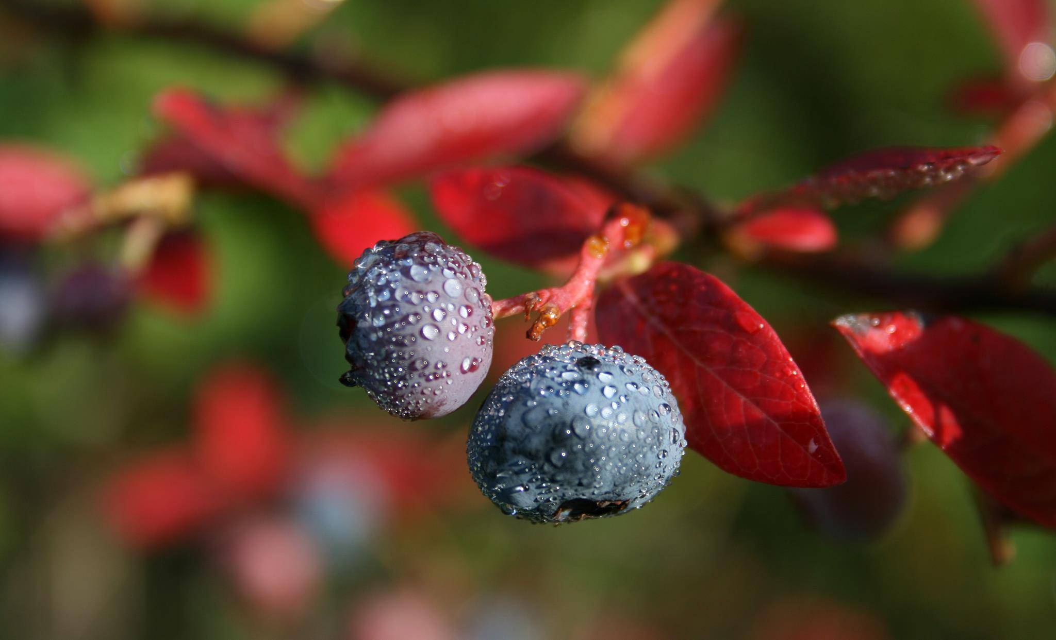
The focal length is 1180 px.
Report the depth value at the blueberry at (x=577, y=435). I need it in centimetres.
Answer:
The depth is 5.6 centimetres.
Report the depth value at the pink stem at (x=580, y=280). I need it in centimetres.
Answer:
The depth is 6.0 centimetres.
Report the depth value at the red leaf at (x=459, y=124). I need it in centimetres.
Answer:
The depth is 8.4 centimetres.
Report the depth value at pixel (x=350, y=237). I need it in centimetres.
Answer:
The depth is 8.7 centimetres.
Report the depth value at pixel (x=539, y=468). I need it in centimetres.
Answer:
The depth is 5.6 centimetres.
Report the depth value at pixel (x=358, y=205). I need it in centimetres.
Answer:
The depth is 8.9 centimetres.
